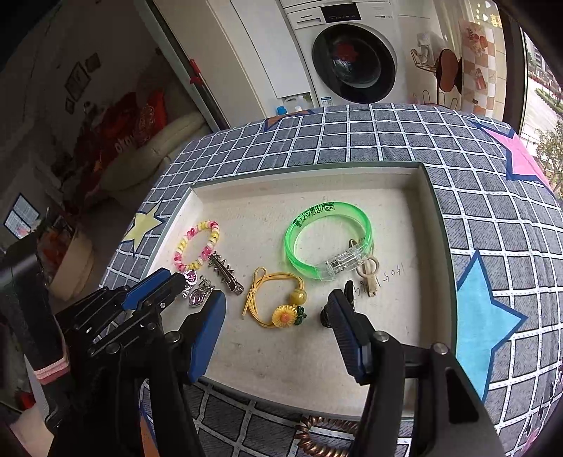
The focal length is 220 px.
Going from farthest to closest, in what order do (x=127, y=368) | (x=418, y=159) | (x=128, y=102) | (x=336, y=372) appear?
1. (x=128, y=102)
2. (x=418, y=159)
3. (x=336, y=372)
4. (x=127, y=368)

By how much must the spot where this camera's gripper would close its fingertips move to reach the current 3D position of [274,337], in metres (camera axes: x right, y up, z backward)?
(-0.002, -0.041, -0.032)

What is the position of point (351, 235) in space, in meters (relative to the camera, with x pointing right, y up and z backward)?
(0.068, 0.004, -0.186)

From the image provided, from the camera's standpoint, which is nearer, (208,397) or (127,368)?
(127,368)

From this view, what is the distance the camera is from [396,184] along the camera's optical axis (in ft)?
0.632

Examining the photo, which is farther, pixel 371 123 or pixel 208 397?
pixel 371 123

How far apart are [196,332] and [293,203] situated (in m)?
0.181

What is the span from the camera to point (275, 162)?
0.301 meters

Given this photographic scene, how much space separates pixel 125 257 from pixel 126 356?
0.331 metres

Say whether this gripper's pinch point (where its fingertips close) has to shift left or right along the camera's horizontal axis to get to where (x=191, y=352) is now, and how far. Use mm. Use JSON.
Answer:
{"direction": "left", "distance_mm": 33}

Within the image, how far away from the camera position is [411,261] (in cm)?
15.3

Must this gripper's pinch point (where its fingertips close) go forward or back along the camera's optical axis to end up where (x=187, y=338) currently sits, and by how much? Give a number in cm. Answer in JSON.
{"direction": "back", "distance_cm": 5.3}

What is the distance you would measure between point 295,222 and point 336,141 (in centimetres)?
16.8

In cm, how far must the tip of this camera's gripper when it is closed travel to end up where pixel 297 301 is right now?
3.8

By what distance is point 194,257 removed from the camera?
0.800 ft

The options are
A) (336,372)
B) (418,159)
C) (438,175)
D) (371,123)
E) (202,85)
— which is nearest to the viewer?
(336,372)

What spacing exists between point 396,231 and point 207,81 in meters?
1.158

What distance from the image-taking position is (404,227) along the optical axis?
17.1cm

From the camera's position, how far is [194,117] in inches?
43.28

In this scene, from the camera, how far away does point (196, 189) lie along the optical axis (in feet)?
0.921

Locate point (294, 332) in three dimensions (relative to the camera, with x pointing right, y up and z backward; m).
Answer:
(0.015, -0.072, -0.158)

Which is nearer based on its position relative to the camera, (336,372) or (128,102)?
(336,372)

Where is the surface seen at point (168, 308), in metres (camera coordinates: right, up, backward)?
(-0.122, -0.077, -0.216)

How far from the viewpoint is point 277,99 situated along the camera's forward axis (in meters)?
1.248

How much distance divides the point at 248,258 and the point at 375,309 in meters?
0.128

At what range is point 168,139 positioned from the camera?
96.4 cm

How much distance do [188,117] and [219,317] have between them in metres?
1.340
